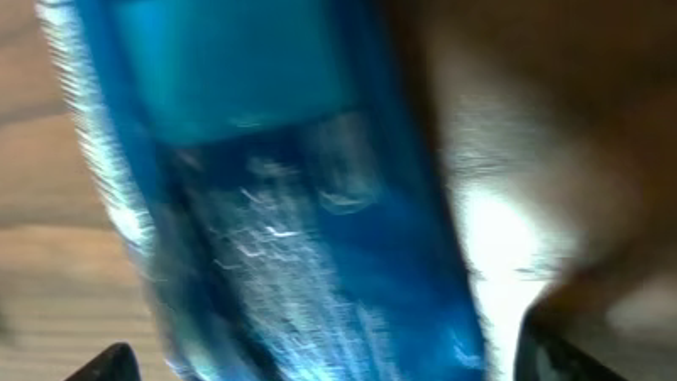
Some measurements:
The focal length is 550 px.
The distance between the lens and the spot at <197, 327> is 10 cm.
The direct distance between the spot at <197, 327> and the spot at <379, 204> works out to 4 cm.
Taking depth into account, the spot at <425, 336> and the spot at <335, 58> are 5 cm apart.
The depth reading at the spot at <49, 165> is 12 cm.
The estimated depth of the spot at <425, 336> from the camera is 9 cm.
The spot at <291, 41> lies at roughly 8 cm from the camera.
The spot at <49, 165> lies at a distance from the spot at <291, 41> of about 8 cm.
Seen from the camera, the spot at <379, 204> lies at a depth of 8 cm.
